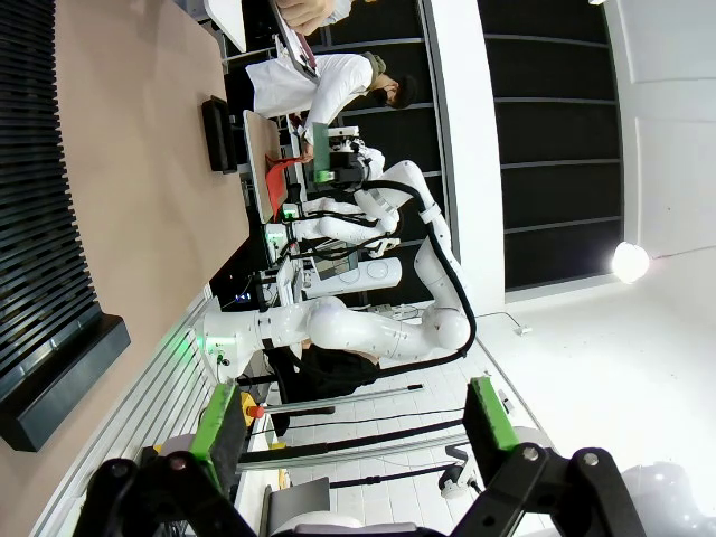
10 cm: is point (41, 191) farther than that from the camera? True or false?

true

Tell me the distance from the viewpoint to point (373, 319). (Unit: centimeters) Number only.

104.5

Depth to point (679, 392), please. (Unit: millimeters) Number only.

3052

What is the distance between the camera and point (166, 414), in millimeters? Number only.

751

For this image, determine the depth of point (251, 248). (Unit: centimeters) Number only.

208.7

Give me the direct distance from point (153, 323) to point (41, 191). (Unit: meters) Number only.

0.274

